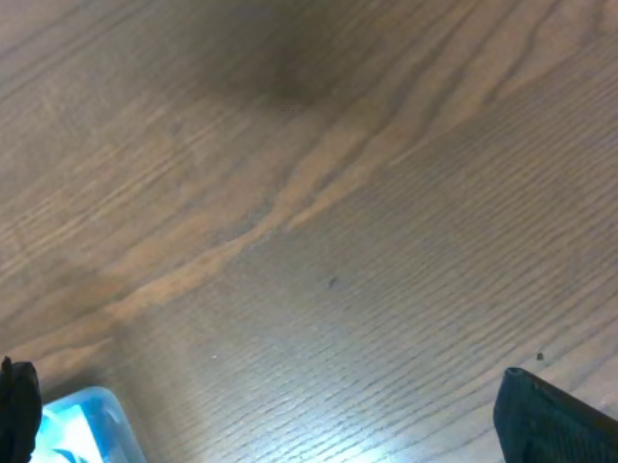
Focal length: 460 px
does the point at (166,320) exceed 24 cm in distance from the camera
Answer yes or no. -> yes
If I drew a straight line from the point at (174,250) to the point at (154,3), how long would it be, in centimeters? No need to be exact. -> 18 cm
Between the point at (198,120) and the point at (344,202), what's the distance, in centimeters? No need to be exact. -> 11 cm
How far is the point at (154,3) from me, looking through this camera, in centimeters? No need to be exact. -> 32 cm
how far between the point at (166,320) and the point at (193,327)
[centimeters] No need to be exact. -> 2 cm
